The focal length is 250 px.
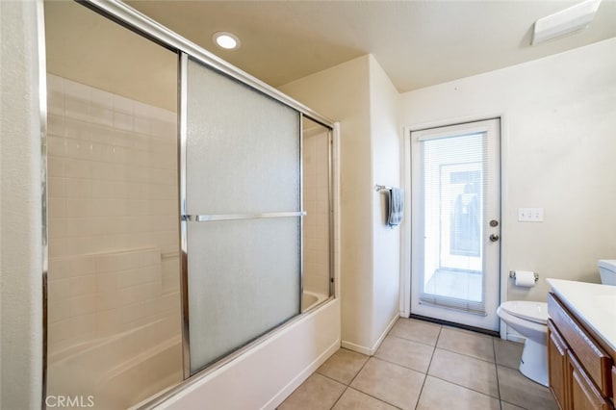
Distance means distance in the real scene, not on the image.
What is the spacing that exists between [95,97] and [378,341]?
2742 millimetres

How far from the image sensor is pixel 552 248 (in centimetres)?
204

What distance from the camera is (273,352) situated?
4.81ft

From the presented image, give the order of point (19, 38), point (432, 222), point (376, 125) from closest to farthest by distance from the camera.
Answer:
point (19, 38) → point (376, 125) → point (432, 222)

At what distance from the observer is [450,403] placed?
1.50 m

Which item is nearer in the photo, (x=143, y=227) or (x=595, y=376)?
(x=595, y=376)

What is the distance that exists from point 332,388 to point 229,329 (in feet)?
2.83

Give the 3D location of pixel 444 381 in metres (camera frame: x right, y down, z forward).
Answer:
(0.92, 1.20, 1.69)

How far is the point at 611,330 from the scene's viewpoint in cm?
87

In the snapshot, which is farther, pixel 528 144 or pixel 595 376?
pixel 528 144

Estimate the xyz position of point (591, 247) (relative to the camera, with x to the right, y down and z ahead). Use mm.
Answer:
(2175, 329, 1915)

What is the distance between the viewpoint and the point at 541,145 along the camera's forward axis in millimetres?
2076

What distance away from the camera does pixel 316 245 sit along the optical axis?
2.24m

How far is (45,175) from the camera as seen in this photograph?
0.72 meters

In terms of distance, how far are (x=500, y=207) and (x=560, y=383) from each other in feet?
4.73

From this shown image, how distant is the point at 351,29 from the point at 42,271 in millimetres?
2004

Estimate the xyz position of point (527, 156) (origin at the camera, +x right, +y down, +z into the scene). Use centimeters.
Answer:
(187, -41, 212)

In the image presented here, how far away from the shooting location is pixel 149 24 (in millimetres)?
945

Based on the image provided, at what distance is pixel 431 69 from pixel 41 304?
2821 mm

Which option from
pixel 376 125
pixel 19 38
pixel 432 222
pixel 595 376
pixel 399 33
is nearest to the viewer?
pixel 19 38

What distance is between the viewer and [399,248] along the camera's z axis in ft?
8.76

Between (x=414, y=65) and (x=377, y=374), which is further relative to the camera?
(x=414, y=65)

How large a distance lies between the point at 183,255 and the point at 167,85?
1492 mm
